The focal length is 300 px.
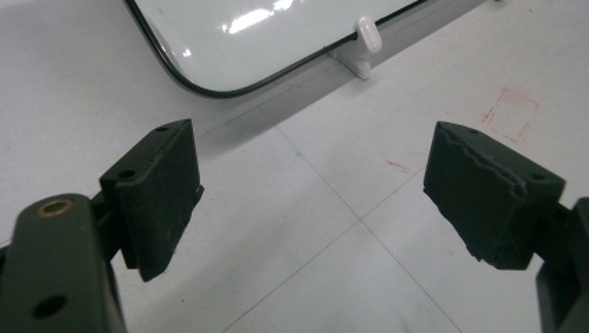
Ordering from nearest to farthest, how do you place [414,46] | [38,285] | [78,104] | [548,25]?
[38,285] → [78,104] → [414,46] → [548,25]

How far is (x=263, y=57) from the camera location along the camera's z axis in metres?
0.16

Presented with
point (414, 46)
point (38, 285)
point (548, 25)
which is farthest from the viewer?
point (548, 25)

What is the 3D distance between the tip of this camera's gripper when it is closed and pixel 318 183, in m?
0.06

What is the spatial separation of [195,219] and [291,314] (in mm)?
65

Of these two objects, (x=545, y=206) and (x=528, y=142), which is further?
(x=528, y=142)

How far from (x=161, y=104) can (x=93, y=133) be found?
0.135 ft

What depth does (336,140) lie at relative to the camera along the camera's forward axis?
0.594 ft

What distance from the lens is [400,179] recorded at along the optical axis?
0.561ft

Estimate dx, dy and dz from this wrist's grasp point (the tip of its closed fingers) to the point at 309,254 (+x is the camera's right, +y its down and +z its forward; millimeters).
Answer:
(2, 48, 39)

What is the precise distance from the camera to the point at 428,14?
0.25 m

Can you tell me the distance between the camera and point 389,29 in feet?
0.78

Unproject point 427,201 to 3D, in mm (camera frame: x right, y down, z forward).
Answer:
(73, 19, 165)

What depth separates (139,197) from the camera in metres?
0.07

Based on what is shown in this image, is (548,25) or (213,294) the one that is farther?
(548,25)

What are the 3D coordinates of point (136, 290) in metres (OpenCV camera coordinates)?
(-0.070, 0.055, 0.134)

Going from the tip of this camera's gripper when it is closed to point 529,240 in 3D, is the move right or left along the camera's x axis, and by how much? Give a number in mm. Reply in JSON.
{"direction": "right", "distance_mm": 52}

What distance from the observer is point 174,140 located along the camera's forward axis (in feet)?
0.29

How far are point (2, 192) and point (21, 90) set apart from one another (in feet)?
0.24

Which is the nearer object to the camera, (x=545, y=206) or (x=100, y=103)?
(x=545, y=206)

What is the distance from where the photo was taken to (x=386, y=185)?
16.9 centimetres

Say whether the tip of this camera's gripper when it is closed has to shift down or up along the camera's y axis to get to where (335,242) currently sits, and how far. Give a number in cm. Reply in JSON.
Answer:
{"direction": "down", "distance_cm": 4.2}

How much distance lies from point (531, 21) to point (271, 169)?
0.864ft

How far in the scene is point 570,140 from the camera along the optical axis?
19.4cm

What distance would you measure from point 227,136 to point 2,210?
0.12 meters

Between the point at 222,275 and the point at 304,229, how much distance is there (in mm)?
45

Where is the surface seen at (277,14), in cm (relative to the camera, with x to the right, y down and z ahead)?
(-0.9, -8.1, 15.9)
